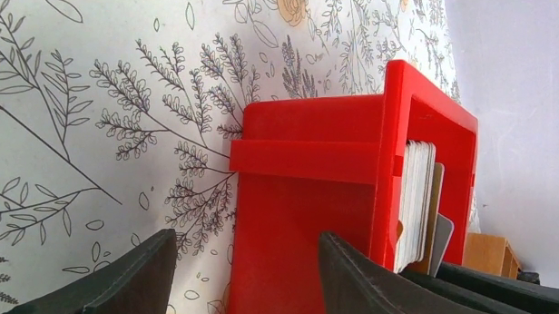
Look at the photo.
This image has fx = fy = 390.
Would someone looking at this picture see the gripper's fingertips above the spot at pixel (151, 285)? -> Yes
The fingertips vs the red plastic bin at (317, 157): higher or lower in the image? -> Lower
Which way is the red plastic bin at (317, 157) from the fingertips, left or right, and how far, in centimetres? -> Right by 2.7 cm
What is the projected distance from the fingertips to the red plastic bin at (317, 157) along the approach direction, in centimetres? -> 2.4 cm
